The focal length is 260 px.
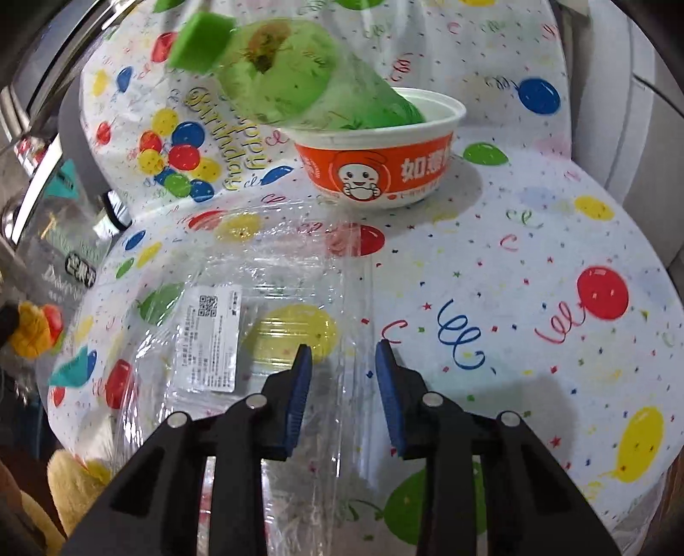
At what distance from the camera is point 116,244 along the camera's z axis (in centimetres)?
32.4

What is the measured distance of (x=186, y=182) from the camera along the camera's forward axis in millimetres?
302

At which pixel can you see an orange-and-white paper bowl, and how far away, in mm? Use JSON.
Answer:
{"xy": [376, 167], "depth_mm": 149}

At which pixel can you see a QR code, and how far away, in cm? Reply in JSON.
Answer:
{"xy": [208, 306], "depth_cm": 13.7}

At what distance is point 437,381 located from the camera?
0.366 ft

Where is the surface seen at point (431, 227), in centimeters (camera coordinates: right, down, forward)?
(6.3, -4.3, 17.4)

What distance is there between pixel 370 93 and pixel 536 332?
15.8 centimetres

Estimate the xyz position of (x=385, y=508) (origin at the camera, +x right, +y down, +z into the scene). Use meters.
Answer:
(0.019, 0.093, 0.082)

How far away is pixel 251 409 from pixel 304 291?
0.306 ft

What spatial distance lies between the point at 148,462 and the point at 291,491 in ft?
0.238

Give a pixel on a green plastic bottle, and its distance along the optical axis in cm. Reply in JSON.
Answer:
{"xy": [295, 77], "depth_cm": 8.7}

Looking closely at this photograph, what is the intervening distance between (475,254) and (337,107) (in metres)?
0.119

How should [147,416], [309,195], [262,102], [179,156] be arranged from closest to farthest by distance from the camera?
[262,102]
[147,416]
[309,195]
[179,156]

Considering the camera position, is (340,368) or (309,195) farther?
(309,195)

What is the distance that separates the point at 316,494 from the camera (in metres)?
0.090

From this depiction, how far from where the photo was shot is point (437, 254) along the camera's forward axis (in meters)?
0.158

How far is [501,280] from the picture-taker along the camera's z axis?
135mm

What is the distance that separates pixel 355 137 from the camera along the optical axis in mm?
131

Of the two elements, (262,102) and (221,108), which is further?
(221,108)

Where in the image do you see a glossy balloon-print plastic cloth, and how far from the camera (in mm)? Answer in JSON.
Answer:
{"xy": [535, 257], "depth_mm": 137}

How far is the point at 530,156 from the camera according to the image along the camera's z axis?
0.207 metres
